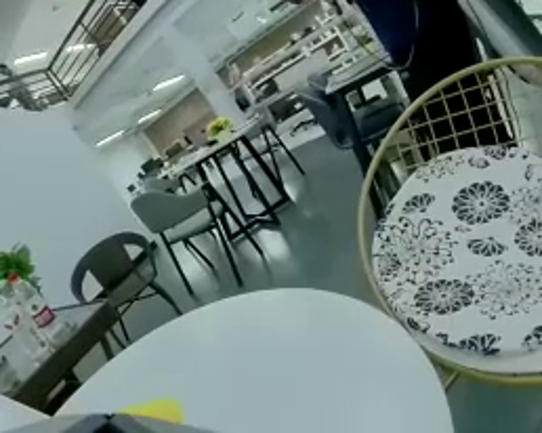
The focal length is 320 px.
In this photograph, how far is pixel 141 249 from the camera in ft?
6.022

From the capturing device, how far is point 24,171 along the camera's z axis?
95.50 inches

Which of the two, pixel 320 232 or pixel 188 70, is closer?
pixel 320 232

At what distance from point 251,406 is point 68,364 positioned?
0.599m

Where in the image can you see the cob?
[156,415]

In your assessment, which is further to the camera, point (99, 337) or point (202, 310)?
point (99, 337)

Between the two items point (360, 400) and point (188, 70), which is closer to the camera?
point (360, 400)

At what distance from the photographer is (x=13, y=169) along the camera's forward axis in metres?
2.334

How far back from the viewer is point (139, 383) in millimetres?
389

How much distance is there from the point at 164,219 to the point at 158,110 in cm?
399.8

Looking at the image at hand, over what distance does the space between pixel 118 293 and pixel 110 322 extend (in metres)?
1.029

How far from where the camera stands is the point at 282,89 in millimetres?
4394

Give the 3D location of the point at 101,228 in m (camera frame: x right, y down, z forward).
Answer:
(-1.689, 0.083, 2.956)

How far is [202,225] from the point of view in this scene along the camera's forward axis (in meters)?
1.878

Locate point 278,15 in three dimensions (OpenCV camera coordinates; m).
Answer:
(0.264, -2.509, 4.030)

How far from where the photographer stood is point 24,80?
4351 mm

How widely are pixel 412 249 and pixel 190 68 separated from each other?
438.4cm

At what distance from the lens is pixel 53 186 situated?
2652mm

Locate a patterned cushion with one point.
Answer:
(492, 253)
